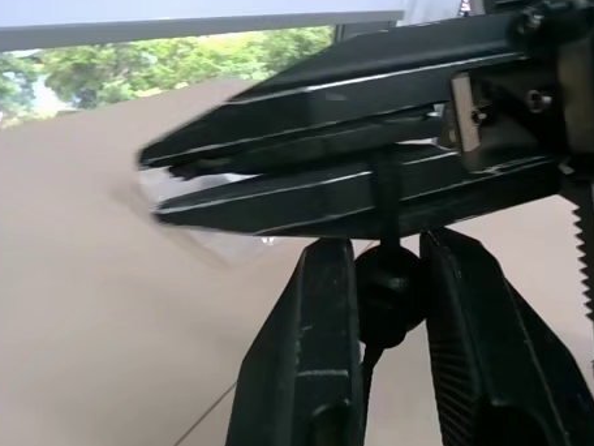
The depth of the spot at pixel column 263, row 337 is 0.072m.
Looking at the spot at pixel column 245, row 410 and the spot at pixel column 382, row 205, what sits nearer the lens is the spot at pixel column 245, row 410.
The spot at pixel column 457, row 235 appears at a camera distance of 0.082m.
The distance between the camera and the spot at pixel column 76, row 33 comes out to 0.637m.
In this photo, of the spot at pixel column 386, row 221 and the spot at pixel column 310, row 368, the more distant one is the spot at pixel column 386, row 221.
